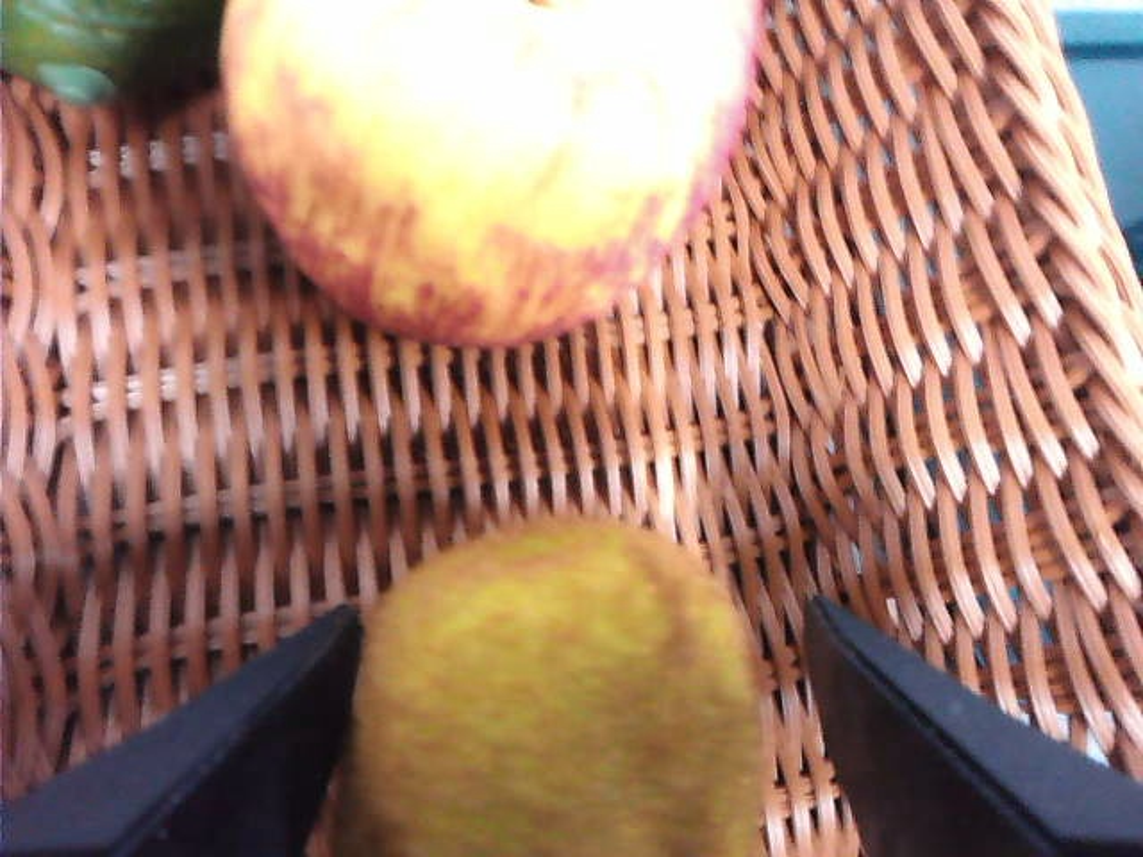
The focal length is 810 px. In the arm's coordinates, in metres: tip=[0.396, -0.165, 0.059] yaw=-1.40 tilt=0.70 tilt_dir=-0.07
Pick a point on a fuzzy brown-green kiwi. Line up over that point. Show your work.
Fuzzy brown-green kiwi: at (556, 698)
Where the gripper would land: (591, 624)
Offset right in the image ≈ -0.010 m
Offset up in the image ≈ -0.011 m
Image right, in the arm's axes = (cos(yaw), sin(yaw)) = (cos(-1.40), sin(-1.40)) = (0.170, -0.985)
Image up, in the arm's axes = (-sin(yaw), cos(yaw)) = (0.985, 0.170)
Move = offset right * image right + offset up * image up = -0.010 * (0.170, -0.985) + (-0.011) * (0.985, 0.170) = (-0.013, 0.008) m
Goal = tip + move = (0.396, -0.165) + (-0.013, 0.008) = (0.383, -0.157) m
Distance to move = sqrt((-0.013)^2 + 0.008^2) = 0.015 m
Lined up already (within 0.02 m)? 0.015 < 0.02, so yes
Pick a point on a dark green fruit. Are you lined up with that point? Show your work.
Dark green fruit: at (90, 36)
Where the gripper would land: (591, 624)
Offset right in the image ≈ -0.076 m
Offset up in the image ≈ 0.080 m
Image right, in the arm's axes = (cos(yaw), sin(yaw)) = (cos(-1.40), sin(-1.40)) = (0.170, -0.985)
Image up, in the arm's axes = (-sin(yaw), cos(yaw)) = (0.985, 0.170)
Move = offset right * image right + offset up * image up = -0.076 * (0.170, -0.985) + 0.080 * (0.985, 0.170) = (0.066, 0.088) m
Goal = tip + move = (0.396, -0.165) + (0.066, 0.088) = (0.462, -0.077) m
Distance to move = sqrt(0.066^2 + 0.088^2) = 0.110 m
Lined up (within 0.02 m)? 0.110 >= 0.02, so no
